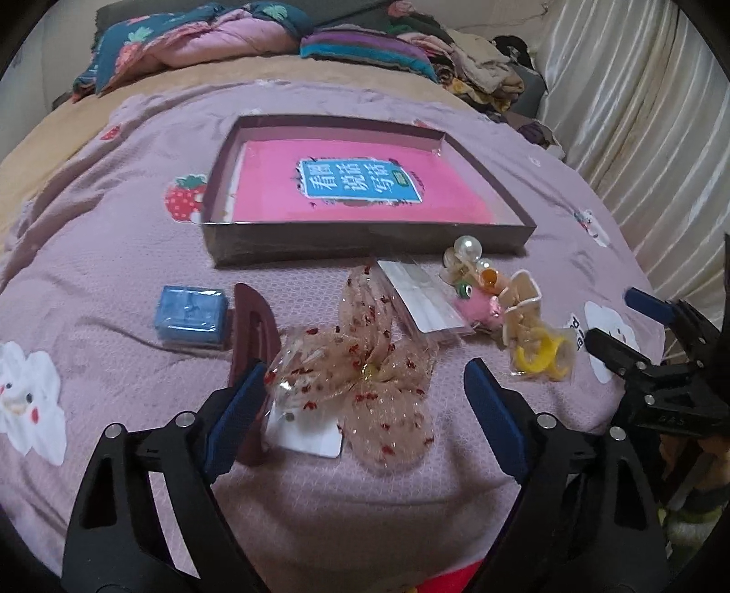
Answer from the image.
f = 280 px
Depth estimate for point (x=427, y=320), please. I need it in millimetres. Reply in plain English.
In camera coordinates, point (x=427, y=320) has a depth of 169 millimeters.

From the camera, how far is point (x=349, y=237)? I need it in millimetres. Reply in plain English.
Seen from the camera, point (x=349, y=237) lies at a depth of 195 millimeters.

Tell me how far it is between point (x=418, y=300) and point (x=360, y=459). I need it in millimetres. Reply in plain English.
A string stretched from point (x=418, y=300) to point (x=360, y=459) would measure 103 millimeters.

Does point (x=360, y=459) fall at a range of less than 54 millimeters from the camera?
No.

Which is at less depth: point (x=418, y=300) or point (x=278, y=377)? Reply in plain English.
Out of point (x=418, y=300) and point (x=278, y=377), closest to the camera is point (x=278, y=377).

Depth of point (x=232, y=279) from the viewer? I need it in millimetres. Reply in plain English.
Point (x=232, y=279) has a depth from the camera of 181 millimeters.

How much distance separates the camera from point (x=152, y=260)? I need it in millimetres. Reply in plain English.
Point (x=152, y=260) lies at roughly 173 millimeters from the camera.

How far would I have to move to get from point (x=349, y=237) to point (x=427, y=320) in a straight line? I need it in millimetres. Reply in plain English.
Point (x=349, y=237) and point (x=427, y=320) are 79 millimeters apart.

